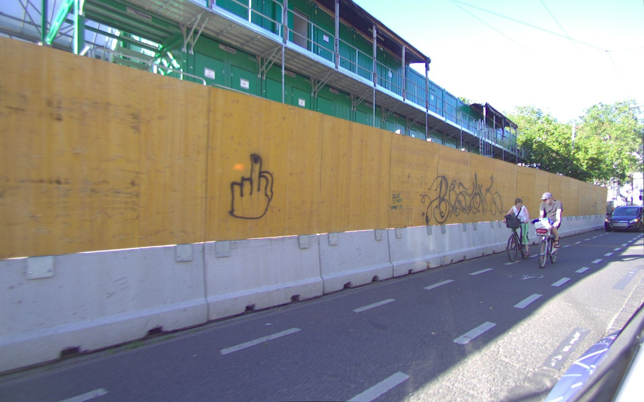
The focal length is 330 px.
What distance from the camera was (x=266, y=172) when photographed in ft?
16.4

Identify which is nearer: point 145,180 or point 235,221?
point 145,180

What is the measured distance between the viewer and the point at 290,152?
531 centimetres

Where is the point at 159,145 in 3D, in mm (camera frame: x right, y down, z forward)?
(-1933, -605, 4072)

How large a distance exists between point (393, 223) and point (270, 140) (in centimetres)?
345

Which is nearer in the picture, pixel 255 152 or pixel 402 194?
pixel 255 152

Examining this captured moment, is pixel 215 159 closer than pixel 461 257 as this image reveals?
Yes

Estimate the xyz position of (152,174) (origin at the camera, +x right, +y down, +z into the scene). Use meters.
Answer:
(-2.00, -0.26, 4.02)

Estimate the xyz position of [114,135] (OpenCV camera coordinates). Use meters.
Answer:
(-2.29, -0.67, 3.74)

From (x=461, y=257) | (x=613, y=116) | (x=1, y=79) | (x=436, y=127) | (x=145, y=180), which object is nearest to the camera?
(x=1, y=79)

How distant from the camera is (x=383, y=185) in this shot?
22.8ft

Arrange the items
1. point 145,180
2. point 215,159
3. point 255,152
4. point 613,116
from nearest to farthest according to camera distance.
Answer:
1. point 145,180
2. point 215,159
3. point 255,152
4. point 613,116

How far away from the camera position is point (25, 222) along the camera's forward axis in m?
3.25

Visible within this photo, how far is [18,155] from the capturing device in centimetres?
320

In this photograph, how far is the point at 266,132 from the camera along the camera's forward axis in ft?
16.4

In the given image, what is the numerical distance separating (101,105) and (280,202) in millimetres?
2614

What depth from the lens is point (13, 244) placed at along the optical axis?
3194 millimetres

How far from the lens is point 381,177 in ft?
22.6

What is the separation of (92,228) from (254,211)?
2.01 m

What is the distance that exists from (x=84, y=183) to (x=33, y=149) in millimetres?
521

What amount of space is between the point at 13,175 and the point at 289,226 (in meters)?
3.32

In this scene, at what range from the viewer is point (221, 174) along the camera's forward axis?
4.59 metres

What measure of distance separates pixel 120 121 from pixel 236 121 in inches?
56.4
